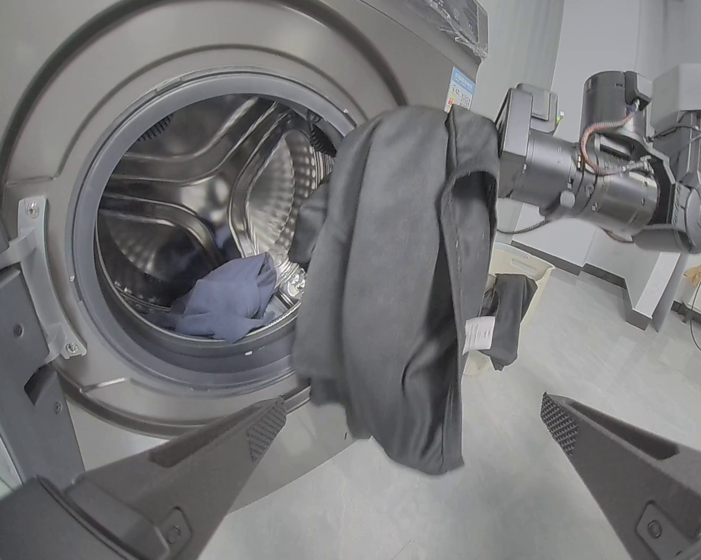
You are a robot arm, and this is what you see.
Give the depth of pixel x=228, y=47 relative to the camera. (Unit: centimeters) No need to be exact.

It's about 16cm away.

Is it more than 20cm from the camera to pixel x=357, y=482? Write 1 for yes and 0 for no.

1

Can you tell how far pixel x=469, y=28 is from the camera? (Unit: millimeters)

Depth: 248mm.

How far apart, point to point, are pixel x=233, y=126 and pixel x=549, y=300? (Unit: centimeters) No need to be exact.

It's about 170cm.

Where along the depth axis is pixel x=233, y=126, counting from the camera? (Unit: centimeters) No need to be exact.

Close to 43cm.

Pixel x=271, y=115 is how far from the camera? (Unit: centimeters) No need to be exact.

Somewhere near 46cm.

